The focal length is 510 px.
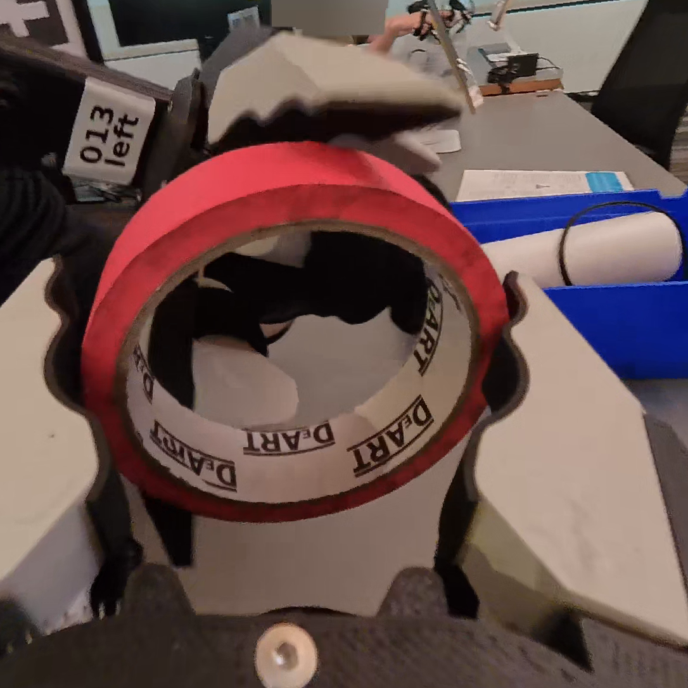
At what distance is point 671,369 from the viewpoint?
1.560ft

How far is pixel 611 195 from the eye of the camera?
58.4cm

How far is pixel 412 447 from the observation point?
137 mm

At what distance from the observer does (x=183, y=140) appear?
16.4 cm

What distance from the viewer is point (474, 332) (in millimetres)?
117

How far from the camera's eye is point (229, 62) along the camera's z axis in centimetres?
15.1

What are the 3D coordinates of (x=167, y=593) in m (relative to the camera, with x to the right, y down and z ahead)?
(-0.020, 0.028, 0.058)

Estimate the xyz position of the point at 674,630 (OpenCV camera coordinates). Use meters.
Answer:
(0.035, 0.031, 0.063)

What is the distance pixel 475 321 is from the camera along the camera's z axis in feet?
0.379

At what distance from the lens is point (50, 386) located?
0.082 metres

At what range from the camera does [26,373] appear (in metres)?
0.084

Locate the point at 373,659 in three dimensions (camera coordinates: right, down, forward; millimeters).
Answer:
(2, 30, 53)

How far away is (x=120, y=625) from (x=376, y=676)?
26 millimetres
